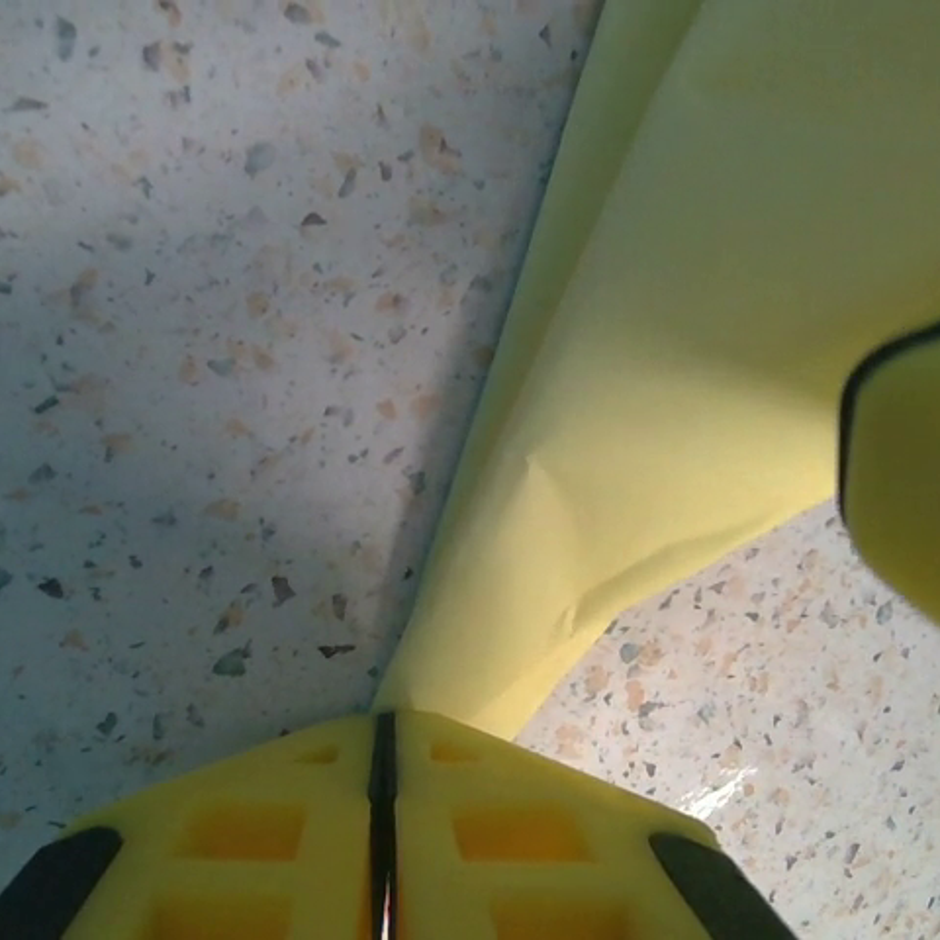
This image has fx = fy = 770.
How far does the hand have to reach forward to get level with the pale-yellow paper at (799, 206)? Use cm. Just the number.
3.1
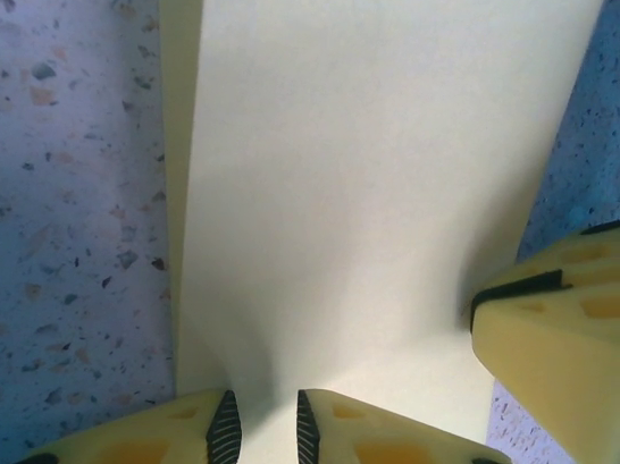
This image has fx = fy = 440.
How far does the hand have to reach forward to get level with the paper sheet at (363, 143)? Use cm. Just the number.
2.6
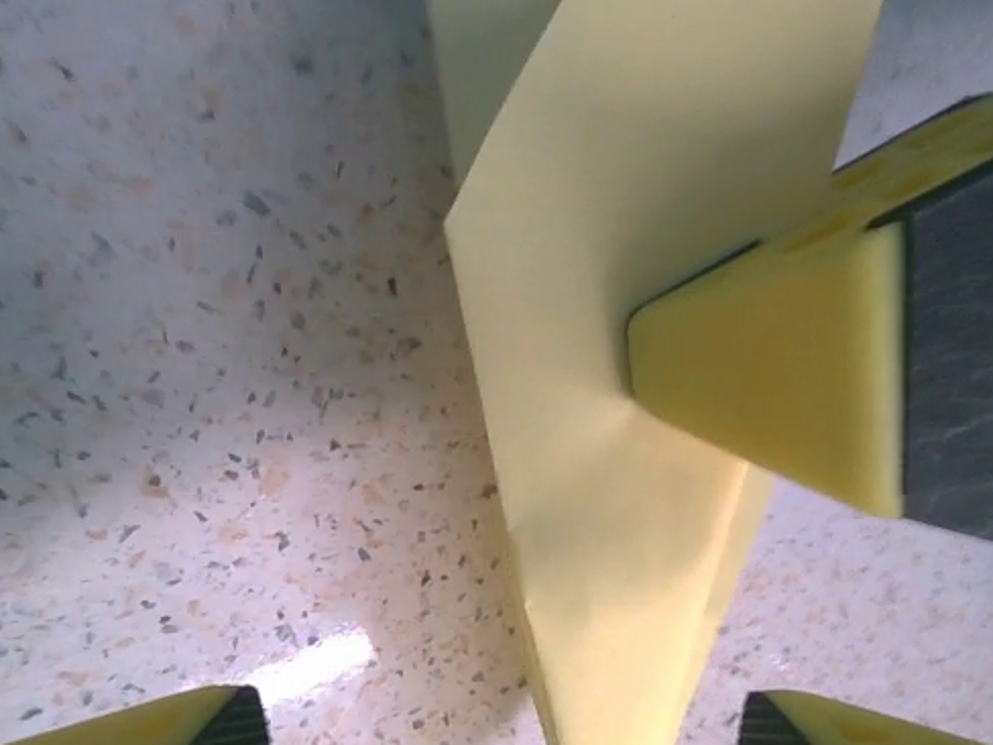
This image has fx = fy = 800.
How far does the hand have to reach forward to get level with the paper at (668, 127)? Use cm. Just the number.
4.9
